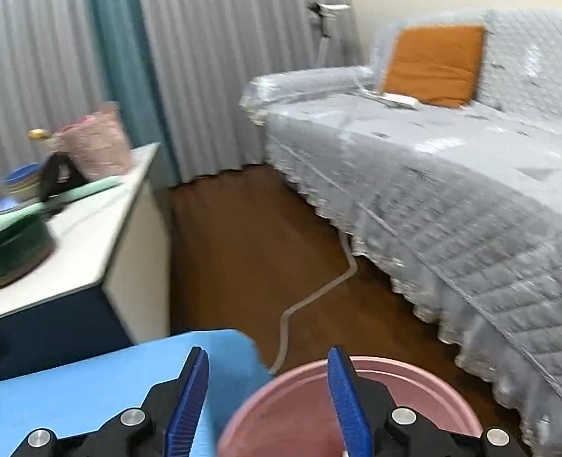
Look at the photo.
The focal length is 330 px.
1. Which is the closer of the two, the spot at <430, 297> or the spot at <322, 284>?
spot at <430, 297>
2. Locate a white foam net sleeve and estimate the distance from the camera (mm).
not found
